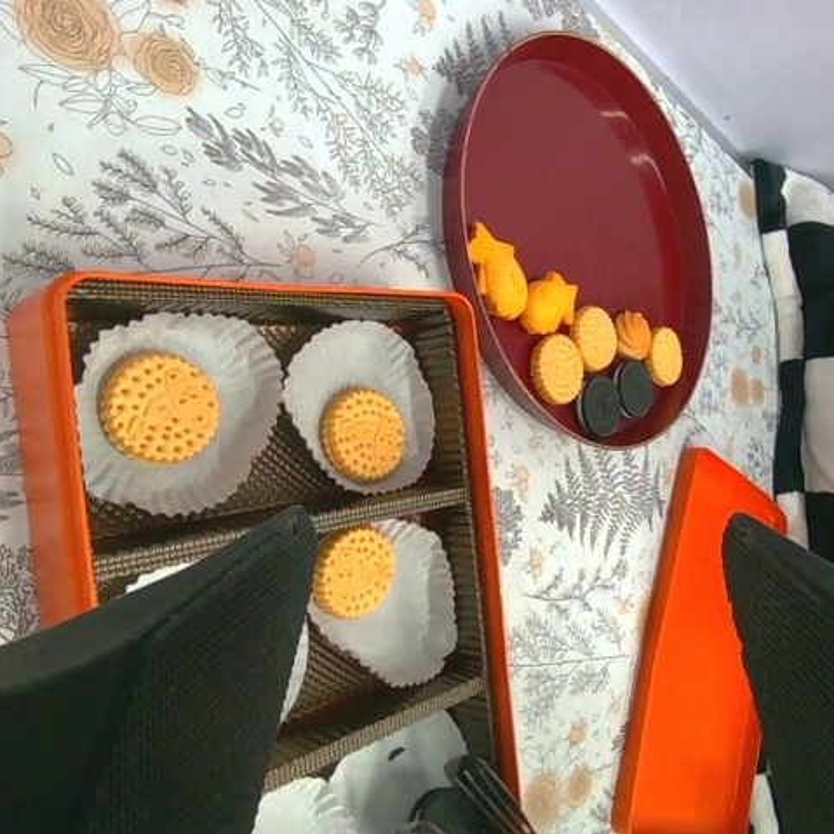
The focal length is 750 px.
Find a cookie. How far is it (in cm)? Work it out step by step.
Location: (161, 406)
Opposite edges: (161, 354), (161, 464)
Apparent span = 464 - 354 = 110 px
Physical span ≈ 4.7 cm
Depth = focal length * physical span / apparent span = 750 * 4.7 / 110 = 32.0 cm
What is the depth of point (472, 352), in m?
0.401
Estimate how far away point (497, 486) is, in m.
0.489
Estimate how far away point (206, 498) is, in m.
0.323
